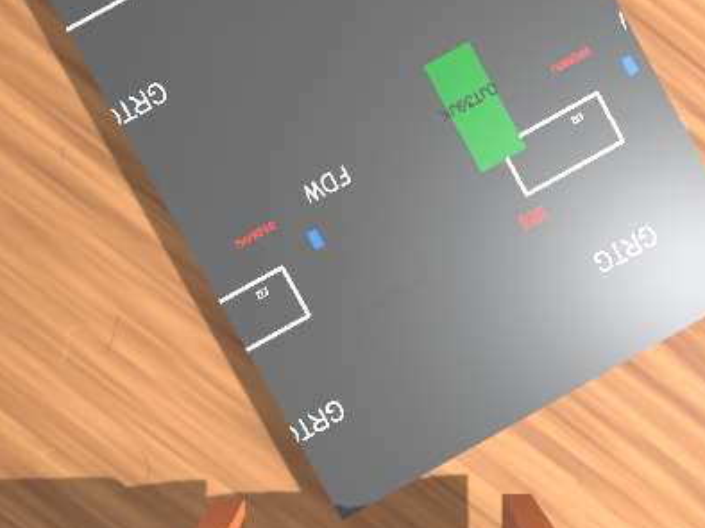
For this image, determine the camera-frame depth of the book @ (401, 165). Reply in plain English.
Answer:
Relative to the camera, the book @ (401, 165) sits at a depth of 0.165m.
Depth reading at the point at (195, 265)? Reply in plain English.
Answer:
Measured from the camera, the point at (195, 265) is 0.179m away.
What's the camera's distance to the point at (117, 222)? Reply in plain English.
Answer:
The range from the camera to the point at (117, 222) is 0.179m.
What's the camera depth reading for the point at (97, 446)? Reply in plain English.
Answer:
Along the camera's viewing axis, the point at (97, 446) is 0.180m out.
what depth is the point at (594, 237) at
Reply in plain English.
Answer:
The point at (594, 237) has a depth from the camera of 0.165m.
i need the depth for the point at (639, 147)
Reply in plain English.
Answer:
As far as I can tell, the point at (639, 147) is 0.165m from the camera.
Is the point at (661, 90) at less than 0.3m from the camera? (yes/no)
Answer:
yes
